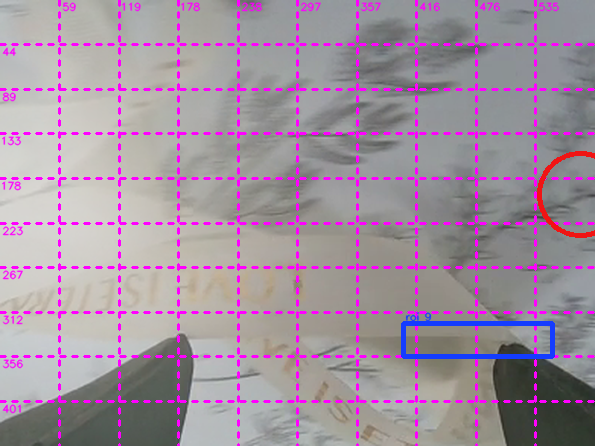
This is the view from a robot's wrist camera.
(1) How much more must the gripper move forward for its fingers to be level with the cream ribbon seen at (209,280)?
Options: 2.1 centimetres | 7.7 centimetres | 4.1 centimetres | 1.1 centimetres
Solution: 2.1 centimetres
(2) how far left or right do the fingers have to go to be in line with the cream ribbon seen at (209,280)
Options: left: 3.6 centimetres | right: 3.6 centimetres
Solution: left: 3.6 centimetres
